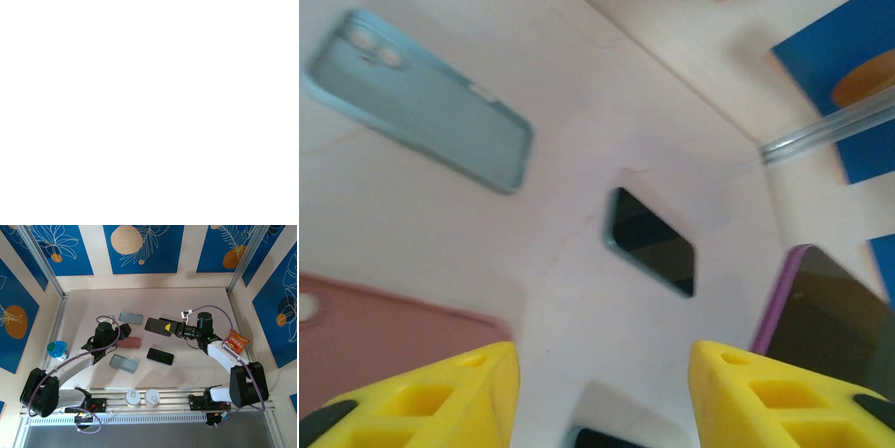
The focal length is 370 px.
Q: Estimate the distance between the camera and the spot at pixel column 851, row 186. (Unit: cm)
A: 68.8
Q: Estimate the distance between the camera and the dark phone near column 651, row 241. (Unit: cm)
A: 38.8
Q: Estimate the distance between the camera and the purple phone near column 830, row 318. (Unit: cm)
A: 17.0
Q: Estimate the distance between the camera and the spot at pixel column 336, row 249. (Unit: cm)
A: 19.6
Q: Estimate the distance between the camera and the grey-blue phone case near column 421, row 112. (Unit: cm)
A: 25.4
